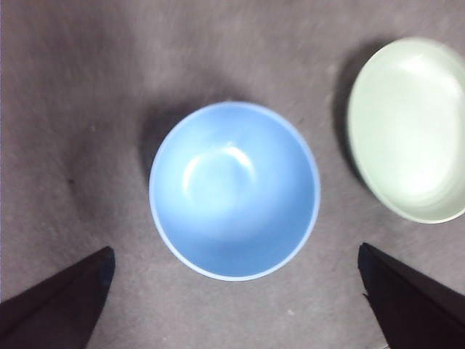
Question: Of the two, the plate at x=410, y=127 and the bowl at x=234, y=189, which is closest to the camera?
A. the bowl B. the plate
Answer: A

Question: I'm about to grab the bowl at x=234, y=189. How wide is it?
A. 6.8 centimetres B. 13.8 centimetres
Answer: B

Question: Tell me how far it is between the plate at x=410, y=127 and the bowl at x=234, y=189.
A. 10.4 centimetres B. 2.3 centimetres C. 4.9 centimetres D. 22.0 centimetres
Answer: D

